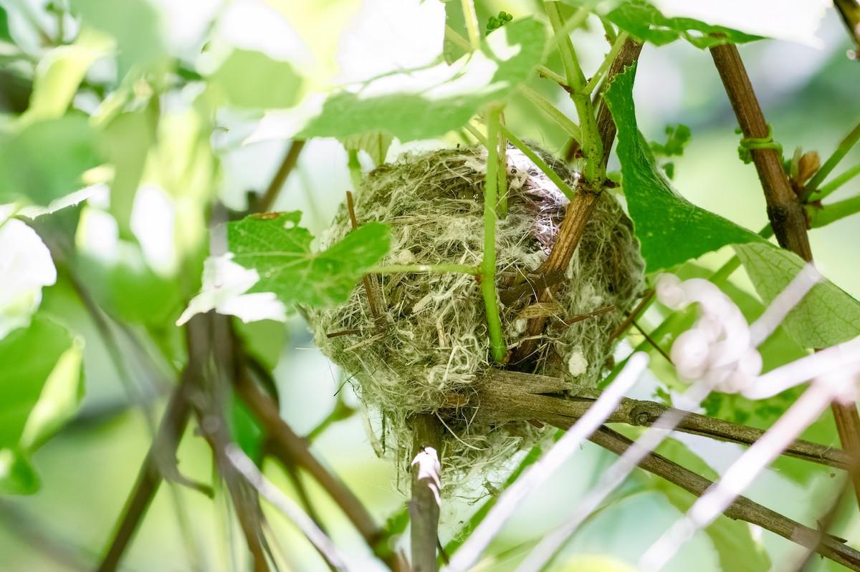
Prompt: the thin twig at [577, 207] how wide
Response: Best guess: 0.6 cm.

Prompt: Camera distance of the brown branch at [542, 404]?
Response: The camera is 23.7 cm from the brown branch at [542, 404].

